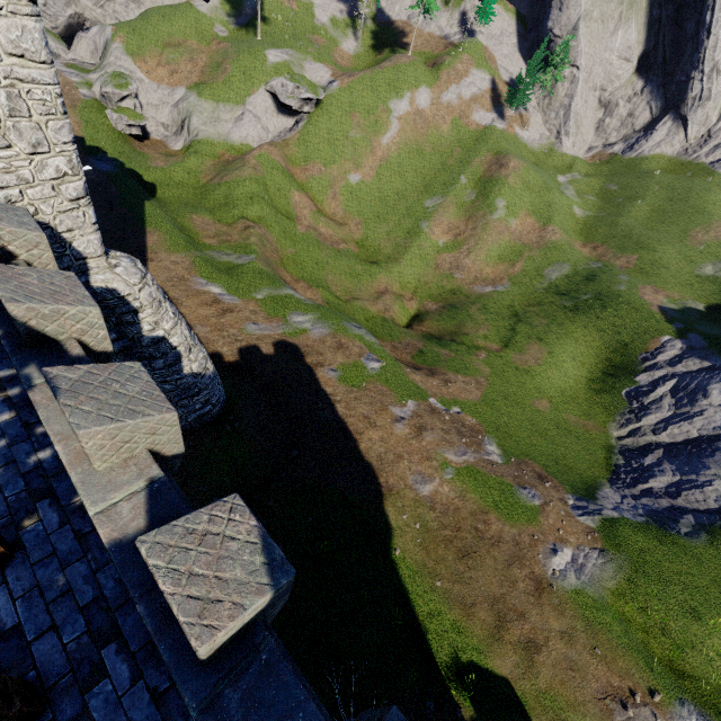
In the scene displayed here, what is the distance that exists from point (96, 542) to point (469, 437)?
23223mm

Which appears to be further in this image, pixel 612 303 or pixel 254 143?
pixel 254 143

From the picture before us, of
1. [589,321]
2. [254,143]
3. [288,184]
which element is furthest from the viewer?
[254,143]

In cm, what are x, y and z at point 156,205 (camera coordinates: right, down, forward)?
(-1994, -1511, 3516)

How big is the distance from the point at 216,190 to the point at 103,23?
38.6 meters

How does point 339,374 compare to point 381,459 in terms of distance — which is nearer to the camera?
point 381,459

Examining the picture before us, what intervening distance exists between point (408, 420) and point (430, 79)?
57.2 metres

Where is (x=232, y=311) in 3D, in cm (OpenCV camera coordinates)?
(-970, -372, 2734)

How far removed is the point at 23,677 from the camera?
14.3ft

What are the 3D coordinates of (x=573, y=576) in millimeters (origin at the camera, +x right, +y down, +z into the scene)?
(10807, 10921, 18250)

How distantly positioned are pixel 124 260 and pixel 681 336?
45445 mm

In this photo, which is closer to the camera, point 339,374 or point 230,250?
point 339,374

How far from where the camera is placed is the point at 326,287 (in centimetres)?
3834

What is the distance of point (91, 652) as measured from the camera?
15.3ft

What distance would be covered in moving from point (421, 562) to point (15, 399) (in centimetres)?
1669

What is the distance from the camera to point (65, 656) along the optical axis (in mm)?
4570

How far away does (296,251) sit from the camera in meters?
39.9

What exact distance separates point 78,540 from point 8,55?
10150mm

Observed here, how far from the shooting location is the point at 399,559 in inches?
676

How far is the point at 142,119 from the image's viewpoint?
42.6 metres

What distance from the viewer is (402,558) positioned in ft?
56.5

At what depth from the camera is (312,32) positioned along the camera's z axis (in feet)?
186

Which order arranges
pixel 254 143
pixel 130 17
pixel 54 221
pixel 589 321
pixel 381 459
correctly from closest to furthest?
pixel 54 221
pixel 381 459
pixel 589 321
pixel 254 143
pixel 130 17
